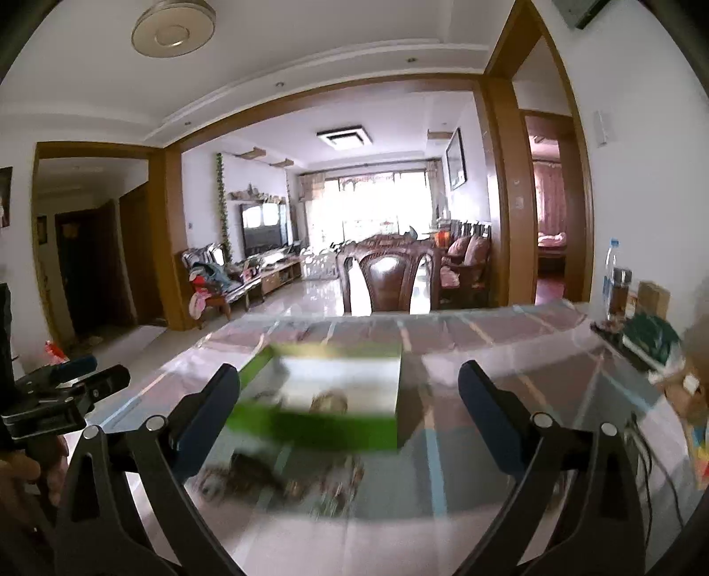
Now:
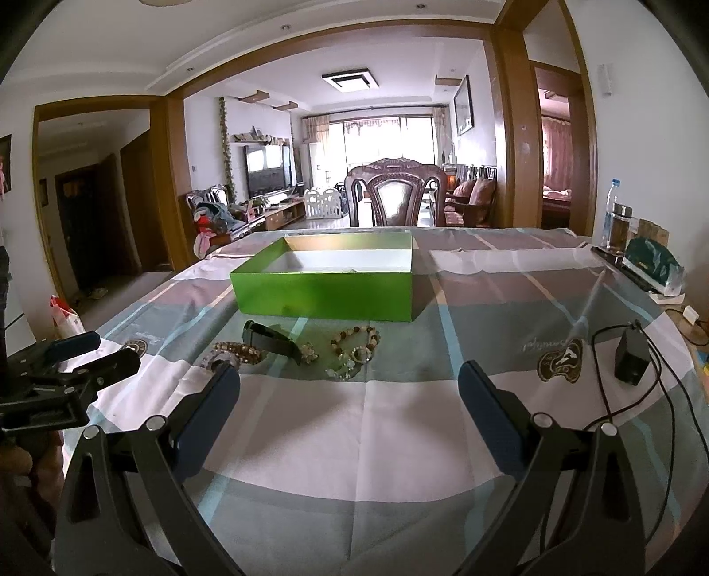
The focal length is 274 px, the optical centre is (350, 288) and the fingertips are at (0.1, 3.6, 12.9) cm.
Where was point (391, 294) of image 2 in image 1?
[375, 429]
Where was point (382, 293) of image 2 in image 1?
[365, 430]
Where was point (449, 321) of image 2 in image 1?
[436, 455]
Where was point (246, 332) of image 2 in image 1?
[233, 462]
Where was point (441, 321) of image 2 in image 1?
[427, 454]
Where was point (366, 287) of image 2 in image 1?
[350, 427]
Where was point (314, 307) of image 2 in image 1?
[299, 436]
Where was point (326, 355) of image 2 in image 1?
[311, 491]
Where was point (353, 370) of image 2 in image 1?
[336, 511]
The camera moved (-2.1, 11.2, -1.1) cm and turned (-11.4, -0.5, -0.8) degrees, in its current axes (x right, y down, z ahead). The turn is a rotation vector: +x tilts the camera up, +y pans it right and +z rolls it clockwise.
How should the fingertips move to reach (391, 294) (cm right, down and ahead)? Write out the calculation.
Match in image 1: (375, 429)
Lens distortion: too large to triangulate
Estimated depth ≈ 35.1 cm
Right of the camera = (x − centre x) × depth ÷ focal length = (391 − 350) × 35.1 ÷ 274 = 5.3 cm
Down from the camera = (y − centre y) × depth ÷ focal length = (294 − 288) × 35.1 ÷ 274 = 0.8 cm
From the fingertips = (right, down, depth) − fingertips = (5.3, 0.8, 35.1) − (0.1, 3.6, 12.9) = (5.2, -2.8, 22.2) cm
Is that point where the fingertips would close? no
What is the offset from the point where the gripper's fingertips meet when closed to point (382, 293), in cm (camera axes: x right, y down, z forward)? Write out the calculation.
Match in image 1: (365, 430)
Lens distortion: too large to triangulate
Estimated depth ≈ 35.3 cm
Right of the camera = (x − centre x) × depth ÷ focal length = (382 − 350) × 35.3 ÷ 274 = 4.1 cm
Down from the camera = (y − centre y) × depth ÷ focal length = (293 − 288) × 35.3 ÷ 274 = 0.6 cm
From the fingertips = (right, down, depth) − fingertips = (4.1, 0.6, 35.3) − (0.1, 3.6, 12.9) = (4.0, -3.0, 22.4) cm
Is that point where the fingertips would close? no
